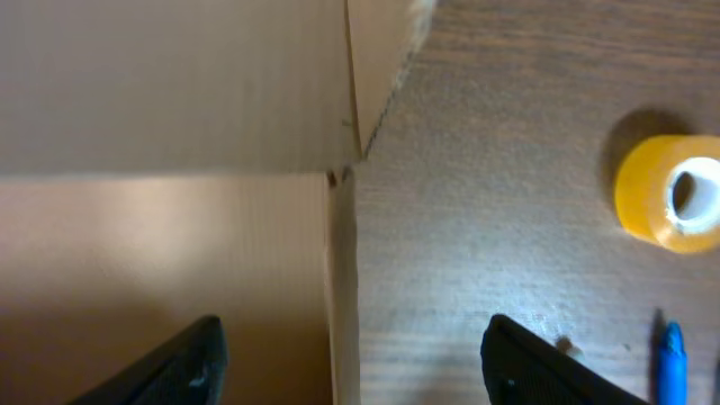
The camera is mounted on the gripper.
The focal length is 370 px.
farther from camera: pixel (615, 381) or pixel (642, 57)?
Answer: Pixel (615, 381)
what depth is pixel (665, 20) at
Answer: Around 17.3 cm
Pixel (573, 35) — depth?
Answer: Around 16.9 cm
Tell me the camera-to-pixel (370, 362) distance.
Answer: Around 19.0 cm
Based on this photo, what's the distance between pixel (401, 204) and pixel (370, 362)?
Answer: Around 8.5 cm
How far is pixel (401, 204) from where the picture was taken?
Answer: Around 17.6 cm
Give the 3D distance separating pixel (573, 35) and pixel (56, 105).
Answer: Around 23.1 cm
